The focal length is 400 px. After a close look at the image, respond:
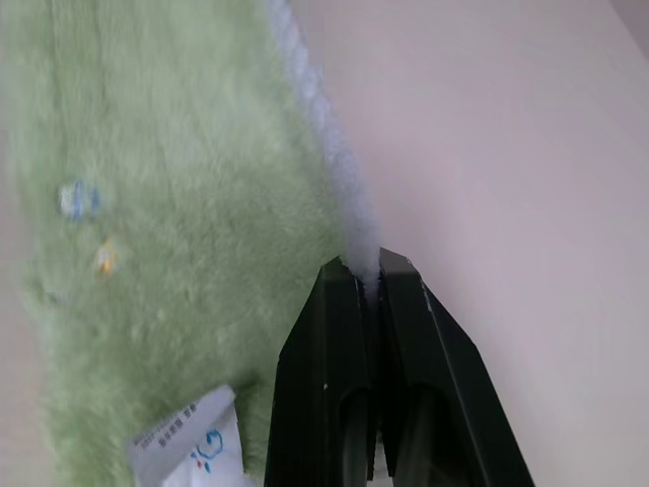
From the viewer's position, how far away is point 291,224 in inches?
4.63

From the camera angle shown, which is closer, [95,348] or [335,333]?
[335,333]

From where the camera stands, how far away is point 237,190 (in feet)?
0.42

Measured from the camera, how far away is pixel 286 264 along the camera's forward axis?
116mm

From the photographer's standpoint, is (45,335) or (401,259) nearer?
(401,259)

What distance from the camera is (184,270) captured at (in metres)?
0.12

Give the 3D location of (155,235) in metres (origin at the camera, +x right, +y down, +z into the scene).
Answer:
(-0.054, -0.002, 0.130)

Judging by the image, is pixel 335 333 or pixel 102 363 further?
pixel 102 363

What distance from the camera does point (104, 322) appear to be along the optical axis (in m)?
0.12

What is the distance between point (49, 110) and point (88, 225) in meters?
0.05

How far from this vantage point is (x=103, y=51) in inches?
5.98

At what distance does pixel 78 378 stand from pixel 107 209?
0.180ft

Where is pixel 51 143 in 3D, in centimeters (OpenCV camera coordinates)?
(-9.7, -3.6, 14.2)

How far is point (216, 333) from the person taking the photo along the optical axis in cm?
11.8

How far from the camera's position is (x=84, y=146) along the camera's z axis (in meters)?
0.14

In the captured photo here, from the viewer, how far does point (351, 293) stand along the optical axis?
0.234 ft

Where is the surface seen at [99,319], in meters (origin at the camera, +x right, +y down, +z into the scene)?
(-0.069, 0.024, 0.123)

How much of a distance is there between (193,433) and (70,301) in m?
0.06

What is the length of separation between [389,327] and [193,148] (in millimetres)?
101

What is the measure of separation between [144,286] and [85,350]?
25 mm
